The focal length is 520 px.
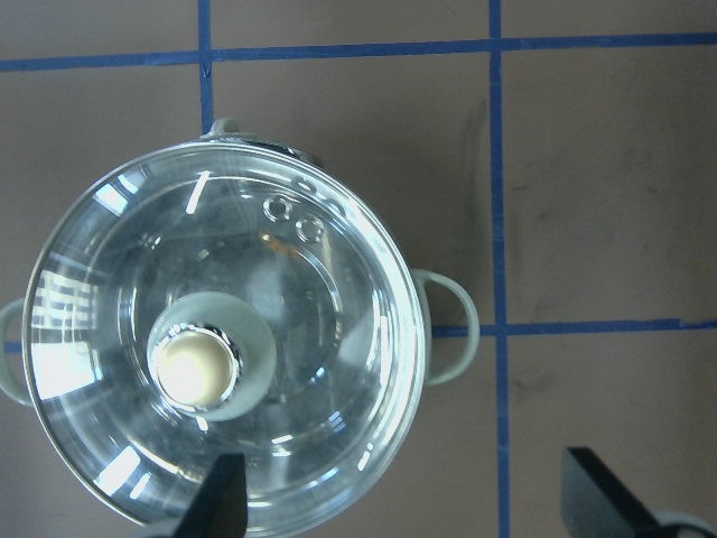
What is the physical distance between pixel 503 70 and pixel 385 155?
0.395 feet

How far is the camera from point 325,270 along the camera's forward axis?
0.353 meters

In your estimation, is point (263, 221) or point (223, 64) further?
point (223, 64)

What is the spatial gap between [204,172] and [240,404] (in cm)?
14.3

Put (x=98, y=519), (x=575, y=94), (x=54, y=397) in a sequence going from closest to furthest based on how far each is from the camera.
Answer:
1. (x=54, y=397)
2. (x=575, y=94)
3. (x=98, y=519)

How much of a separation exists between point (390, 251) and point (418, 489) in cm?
25.3

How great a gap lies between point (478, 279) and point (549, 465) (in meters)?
0.176

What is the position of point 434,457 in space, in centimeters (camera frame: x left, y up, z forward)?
(-6.0, -16.8, 45.3)

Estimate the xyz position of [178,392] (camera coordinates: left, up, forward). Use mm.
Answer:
(89, -61, 247)

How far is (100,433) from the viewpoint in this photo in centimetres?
32.9

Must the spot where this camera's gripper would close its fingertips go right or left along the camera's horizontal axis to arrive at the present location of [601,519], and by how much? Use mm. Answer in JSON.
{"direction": "right", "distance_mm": 45}

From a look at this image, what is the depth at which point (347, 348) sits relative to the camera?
359mm

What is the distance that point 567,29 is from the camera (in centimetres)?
42.9

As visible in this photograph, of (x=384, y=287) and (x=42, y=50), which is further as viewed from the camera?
(x=42, y=50)

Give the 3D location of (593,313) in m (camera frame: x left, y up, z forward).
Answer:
(-0.196, -0.041, 0.444)

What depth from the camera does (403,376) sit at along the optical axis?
1.061 ft

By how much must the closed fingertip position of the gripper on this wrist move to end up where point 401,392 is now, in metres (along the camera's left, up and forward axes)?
(-0.012, -0.019, 0.163)

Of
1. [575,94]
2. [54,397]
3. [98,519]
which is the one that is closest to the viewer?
[54,397]

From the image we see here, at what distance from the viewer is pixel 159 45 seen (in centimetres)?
43.2

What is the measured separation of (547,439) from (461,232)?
196 millimetres

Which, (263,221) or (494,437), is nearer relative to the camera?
(263,221)

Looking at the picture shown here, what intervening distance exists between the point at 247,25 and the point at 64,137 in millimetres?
182

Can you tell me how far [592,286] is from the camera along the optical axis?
44.3 centimetres

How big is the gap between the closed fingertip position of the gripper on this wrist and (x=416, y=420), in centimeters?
30.3

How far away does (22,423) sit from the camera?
456mm

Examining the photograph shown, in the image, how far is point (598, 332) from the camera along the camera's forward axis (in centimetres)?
44.5

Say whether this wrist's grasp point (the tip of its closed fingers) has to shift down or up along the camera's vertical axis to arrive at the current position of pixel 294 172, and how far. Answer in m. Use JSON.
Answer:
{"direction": "up", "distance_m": 0.116}
